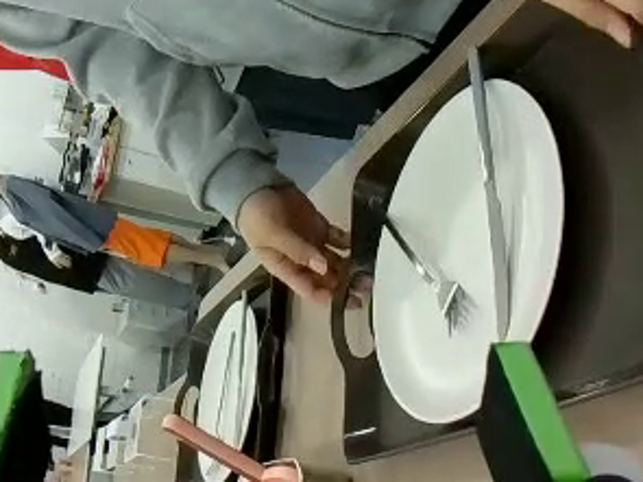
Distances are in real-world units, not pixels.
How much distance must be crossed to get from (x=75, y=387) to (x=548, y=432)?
4518 millimetres

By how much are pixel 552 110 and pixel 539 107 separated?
17 millimetres

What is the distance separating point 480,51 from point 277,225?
11.08 inches

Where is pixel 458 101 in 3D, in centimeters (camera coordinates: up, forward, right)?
(11.0, 62.2, 11.1)

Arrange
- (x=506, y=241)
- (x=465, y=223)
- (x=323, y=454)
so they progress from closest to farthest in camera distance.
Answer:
(x=506, y=241)
(x=465, y=223)
(x=323, y=454)

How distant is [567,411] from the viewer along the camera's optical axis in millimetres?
470

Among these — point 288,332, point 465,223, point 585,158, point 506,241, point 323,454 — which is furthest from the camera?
point 288,332

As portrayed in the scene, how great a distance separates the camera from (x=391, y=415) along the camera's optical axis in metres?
0.676

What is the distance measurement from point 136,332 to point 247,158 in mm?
3977

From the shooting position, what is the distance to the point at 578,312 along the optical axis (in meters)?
0.478

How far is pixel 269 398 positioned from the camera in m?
0.946

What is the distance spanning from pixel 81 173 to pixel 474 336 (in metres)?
3.893

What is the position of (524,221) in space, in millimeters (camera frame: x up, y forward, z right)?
(12, 533, 139)

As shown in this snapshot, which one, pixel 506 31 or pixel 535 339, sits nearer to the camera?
pixel 535 339

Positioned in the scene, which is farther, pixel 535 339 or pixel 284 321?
pixel 284 321

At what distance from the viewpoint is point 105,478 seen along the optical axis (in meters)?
3.163

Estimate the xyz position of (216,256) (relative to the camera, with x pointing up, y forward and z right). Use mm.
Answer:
(-85, 4238, -559)

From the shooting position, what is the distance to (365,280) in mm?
783

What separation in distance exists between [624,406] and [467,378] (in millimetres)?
159

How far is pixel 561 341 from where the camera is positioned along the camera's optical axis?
0.489 m

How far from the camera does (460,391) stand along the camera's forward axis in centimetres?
56.9

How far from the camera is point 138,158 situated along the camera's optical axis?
157.59 inches

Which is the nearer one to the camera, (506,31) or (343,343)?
(506,31)
